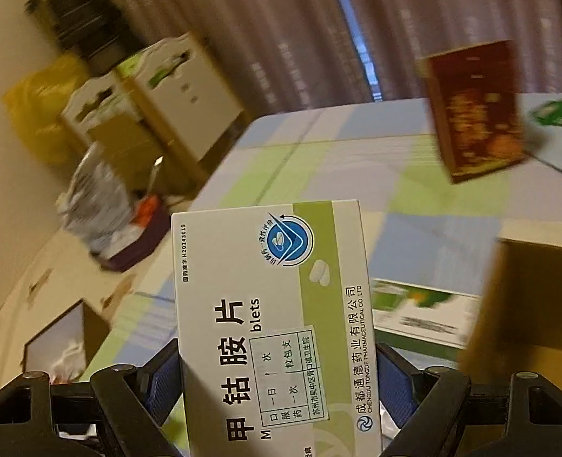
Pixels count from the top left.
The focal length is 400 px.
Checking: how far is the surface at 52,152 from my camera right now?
146.0 cm
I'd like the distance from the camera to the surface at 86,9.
162.6 cm
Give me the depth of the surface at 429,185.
48.0 cm
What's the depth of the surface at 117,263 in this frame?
115.5 cm
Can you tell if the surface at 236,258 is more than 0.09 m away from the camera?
Yes
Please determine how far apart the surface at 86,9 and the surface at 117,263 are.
136.8 cm
